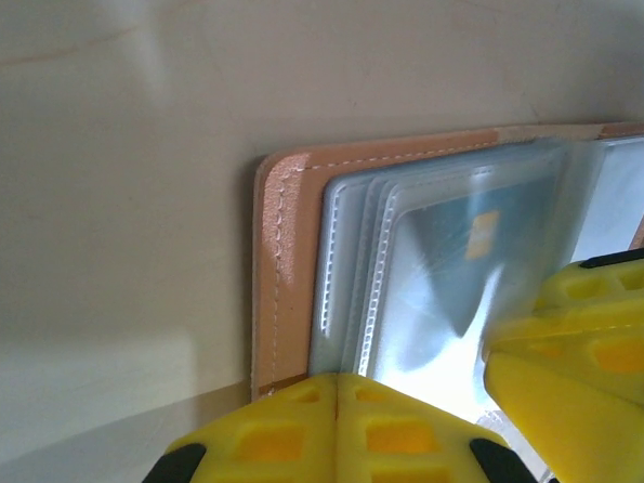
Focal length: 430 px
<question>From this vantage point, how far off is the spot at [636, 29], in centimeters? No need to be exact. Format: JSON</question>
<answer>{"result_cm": 11}</answer>
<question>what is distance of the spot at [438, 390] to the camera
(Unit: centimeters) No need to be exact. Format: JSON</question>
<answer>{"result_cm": 12}</answer>
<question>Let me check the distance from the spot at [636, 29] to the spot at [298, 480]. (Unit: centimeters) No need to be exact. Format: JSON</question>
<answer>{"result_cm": 14}</answer>
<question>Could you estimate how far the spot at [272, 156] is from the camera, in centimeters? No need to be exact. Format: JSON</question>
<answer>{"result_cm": 7}</answer>
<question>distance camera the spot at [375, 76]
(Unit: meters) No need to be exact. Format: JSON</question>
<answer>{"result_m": 0.07}</answer>
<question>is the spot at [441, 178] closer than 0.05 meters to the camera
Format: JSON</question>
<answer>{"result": false}</answer>
